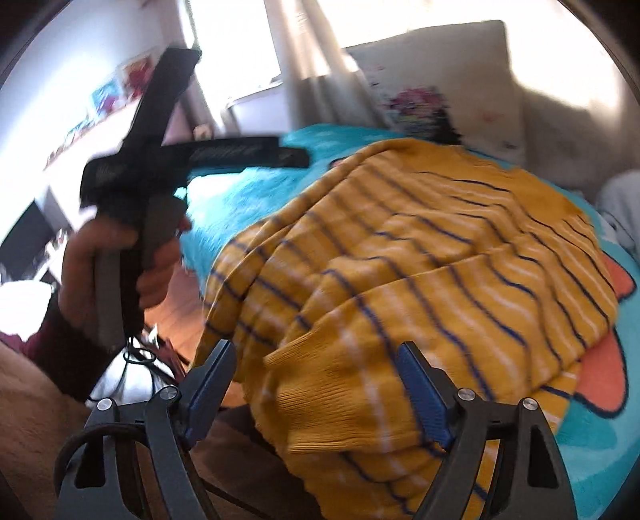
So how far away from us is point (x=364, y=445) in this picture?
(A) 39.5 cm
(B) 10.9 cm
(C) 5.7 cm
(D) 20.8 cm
(B)

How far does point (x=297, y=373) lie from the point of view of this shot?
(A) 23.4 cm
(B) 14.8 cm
(B)

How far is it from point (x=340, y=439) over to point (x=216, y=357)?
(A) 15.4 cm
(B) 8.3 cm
(B)

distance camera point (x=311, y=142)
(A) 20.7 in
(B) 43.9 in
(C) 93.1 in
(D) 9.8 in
(A)

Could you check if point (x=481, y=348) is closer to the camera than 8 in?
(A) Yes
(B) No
(A)

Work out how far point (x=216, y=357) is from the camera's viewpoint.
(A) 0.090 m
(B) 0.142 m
(A)

